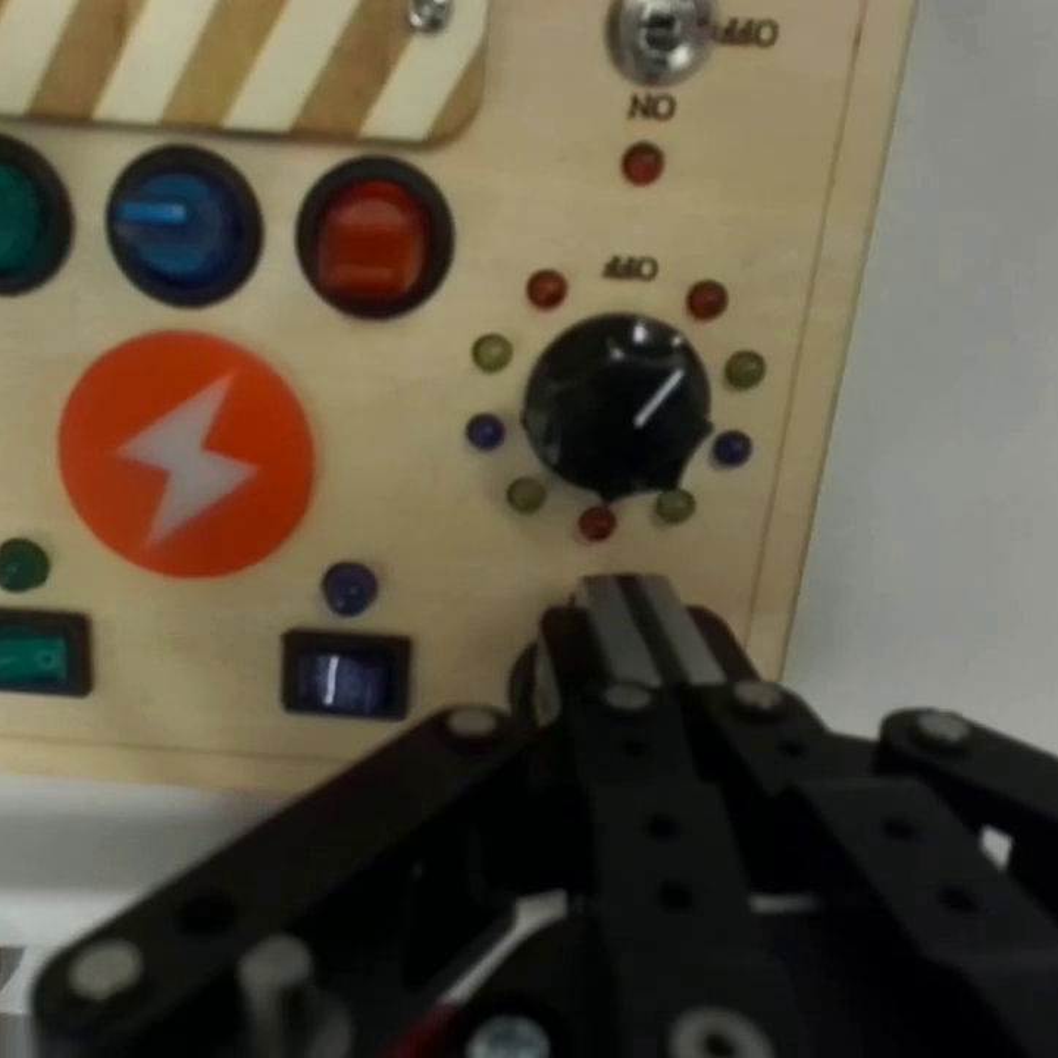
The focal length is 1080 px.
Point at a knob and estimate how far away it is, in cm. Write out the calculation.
Pixel: (617, 404)
Edge pixels: (572, 483), (667, 324)
Span in pixels = √((667 − 572)² + (483 − 324)²) = 185 px
True span ≈ 2.6 cm
Distance from the camera = focal length × true span ÷ span in pixels = 1080 × 2.6 ÷ 185 = 15.2 cm
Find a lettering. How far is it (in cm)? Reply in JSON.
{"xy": [651, 106], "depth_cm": 14.4}
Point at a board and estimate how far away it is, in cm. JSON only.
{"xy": [400, 443], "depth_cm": 16.2}
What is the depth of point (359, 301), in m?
0.154
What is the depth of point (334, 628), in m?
0.175
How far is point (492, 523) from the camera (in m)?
0.165
